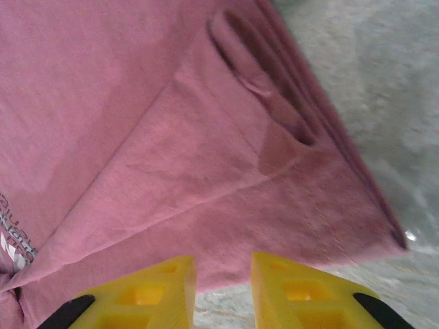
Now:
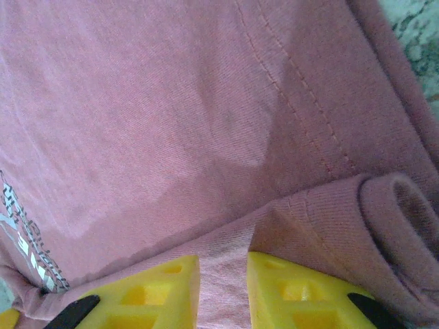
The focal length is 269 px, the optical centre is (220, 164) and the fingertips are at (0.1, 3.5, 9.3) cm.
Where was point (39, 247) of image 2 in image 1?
[8, 221]
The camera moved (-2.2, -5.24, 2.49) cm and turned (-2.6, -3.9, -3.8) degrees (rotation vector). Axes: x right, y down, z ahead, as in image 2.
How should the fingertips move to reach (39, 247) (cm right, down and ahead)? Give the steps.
Same point in image 1: (8, 221)
Lens distortion: small
Without the rotation = (8, 221) rotated by (2.6, 3.9, 3.8) degrees = (35, 193)
Parallax in y = 193 - 247 = -54 px
Pixels from centre = 193 - 164 = 29 px
Depth = (focal length * move down - pixels from centre * move ahead) / parallax = (269 * (-5.24) - 29 * 2.49) / (-54) = (-1409.56 - 72.21) / (-54) = -1481.77 / (-54) = 27.4 cm
Right of the camera ~ -18.7 cm
Down from the camera ~ 8.5 cm
From the fingertips = (right, down, depth) - fingertips = (-18.7, 8.5, 27.4) - (0.1, 3.5, 9.3) = (-18.8, 5.0, 18.1) cm
Is that point where the fingertips would close? no
